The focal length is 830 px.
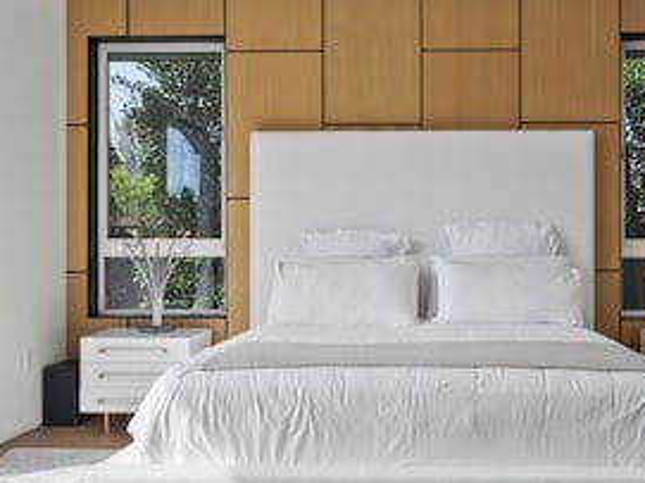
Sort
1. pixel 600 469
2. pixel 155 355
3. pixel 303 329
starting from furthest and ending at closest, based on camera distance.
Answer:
pixel 155 355, pixel 303 329, pixel 600 469

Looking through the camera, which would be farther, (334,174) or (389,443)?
(334,174)

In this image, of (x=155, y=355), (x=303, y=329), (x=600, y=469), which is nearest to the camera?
(x=600, y=469)

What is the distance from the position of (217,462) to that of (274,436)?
189mm

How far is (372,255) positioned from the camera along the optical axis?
14.2ft

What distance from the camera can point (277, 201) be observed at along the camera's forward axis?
4.57 m

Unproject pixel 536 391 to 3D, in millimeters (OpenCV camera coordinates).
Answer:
(638, 447, 2407)

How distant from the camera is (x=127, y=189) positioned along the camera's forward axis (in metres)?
4.93

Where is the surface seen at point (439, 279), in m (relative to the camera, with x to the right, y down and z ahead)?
(0.59, 0.19, 4.13)

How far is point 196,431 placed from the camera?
252cm

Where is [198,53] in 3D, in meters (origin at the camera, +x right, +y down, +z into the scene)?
(-0.69, -1.07, 4.89)

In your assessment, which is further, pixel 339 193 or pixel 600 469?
pixel 339 193

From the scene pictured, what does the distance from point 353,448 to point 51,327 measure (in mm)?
2739

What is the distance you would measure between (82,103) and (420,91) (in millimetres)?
1910

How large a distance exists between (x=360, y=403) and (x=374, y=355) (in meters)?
0.23

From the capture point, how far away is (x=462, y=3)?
4.54 m

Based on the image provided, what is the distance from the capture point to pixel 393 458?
2.45 metres

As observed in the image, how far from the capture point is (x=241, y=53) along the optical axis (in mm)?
4741

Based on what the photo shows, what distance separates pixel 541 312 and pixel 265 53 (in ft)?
6.97

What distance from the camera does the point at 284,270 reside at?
13.5ft

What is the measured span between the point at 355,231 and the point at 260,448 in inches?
81.9

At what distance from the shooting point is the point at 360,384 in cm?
249

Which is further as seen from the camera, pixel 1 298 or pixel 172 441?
pixel 1 298
